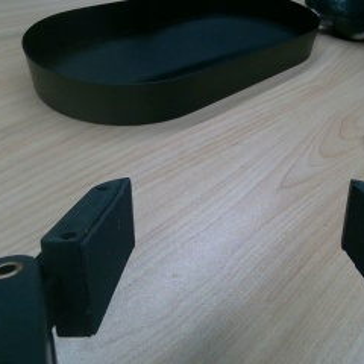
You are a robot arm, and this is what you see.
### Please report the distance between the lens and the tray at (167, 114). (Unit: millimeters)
It's 232mm away.

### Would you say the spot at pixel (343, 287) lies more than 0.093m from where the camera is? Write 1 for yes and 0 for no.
1

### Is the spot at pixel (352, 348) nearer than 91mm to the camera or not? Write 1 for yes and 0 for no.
0

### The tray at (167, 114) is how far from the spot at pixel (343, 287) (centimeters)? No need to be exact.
Roughly 15cm in a straight line.

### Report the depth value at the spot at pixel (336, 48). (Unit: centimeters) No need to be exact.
35cm, roughly.

